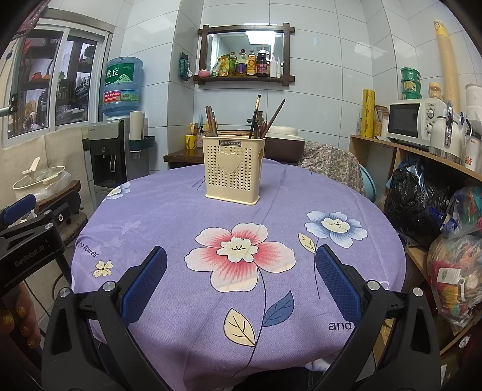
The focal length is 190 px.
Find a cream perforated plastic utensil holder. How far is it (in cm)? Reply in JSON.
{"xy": [233, 159], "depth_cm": 41.1}
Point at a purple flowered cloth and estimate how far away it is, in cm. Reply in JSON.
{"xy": [241, 302], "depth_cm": 19.0}
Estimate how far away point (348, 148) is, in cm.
129.6
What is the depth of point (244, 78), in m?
1.166
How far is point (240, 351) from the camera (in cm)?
13.0
